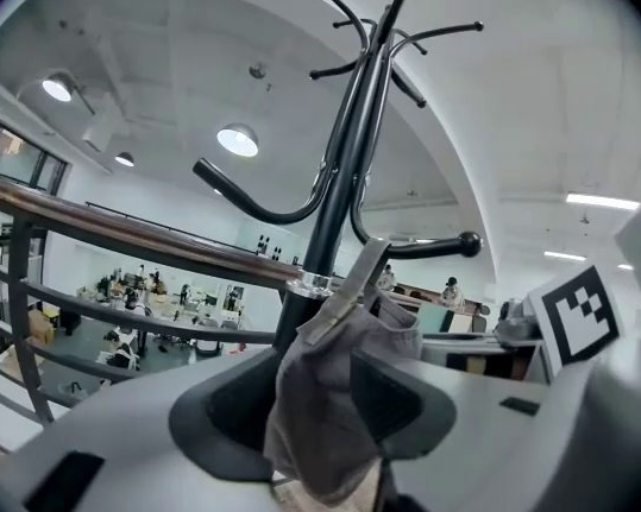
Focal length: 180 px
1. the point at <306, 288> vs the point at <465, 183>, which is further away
the point at <465, 183>
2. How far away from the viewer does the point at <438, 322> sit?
104.6 centimeters
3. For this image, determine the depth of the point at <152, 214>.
341.4 centimeters
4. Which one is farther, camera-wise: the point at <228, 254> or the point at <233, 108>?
the point at <233, 108>
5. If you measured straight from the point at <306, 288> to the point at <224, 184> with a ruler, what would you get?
11.5 centimeters
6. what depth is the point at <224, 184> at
12.8 centimeters
